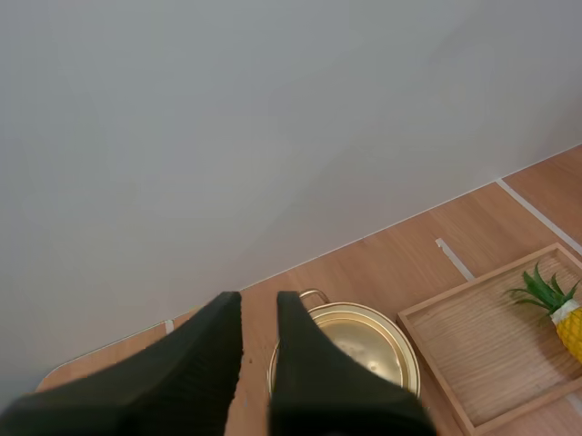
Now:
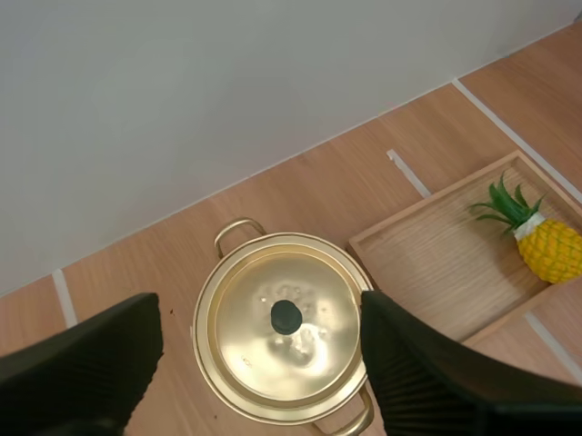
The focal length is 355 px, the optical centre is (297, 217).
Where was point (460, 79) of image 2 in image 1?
[504, 179]
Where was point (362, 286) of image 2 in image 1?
[406, 353]
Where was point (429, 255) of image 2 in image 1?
[472, 332]
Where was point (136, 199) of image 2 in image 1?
[233, 269]
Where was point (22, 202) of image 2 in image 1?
[162, 267]
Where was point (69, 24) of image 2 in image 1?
[217, 163]
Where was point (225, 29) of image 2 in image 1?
[308, 159]
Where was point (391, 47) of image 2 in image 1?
[434, 160]
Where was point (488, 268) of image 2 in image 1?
[529, 349]
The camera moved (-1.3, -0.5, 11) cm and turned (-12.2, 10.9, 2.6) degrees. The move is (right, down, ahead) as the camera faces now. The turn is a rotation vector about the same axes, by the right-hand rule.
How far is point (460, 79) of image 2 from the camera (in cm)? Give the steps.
Match in image 1: (504, 179)
Lens distortion: small
Without the rotation = (504, 179) rotated by (12.2, -10.9, -2.6) degrees = (425, 99)
Shift in x = 425 - 460 = -35 px
Pixels from centre = 425 - 297 = 128 px
Depth = (focal length * move right - pixels from centre * move ahead) / shift = (355 * (-1.3) - 128 * 11) / (-35) = (-461.5 - 1408) / (-35) = -1869.5 / (-35) = 53.4 cm
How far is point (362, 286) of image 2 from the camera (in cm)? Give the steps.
Match in image 1: (406, 353)
Lens distortion: small
Without the rotation = (406, 353) rotated by (12.2, -10.9, -2.6) degrees = (335, 265)
Shift in x = 335 - 362 = -27 px
Pixels from centre = 335 - 297 = 38 px
Depth = (focal length * move right - pixels from centre * move ahead) / shift = (355 * (-1.3) - 38 * 11) / (-27) = (-461.5 - 418) / (-27) = -879.5 / (-27) = 32.6 cm
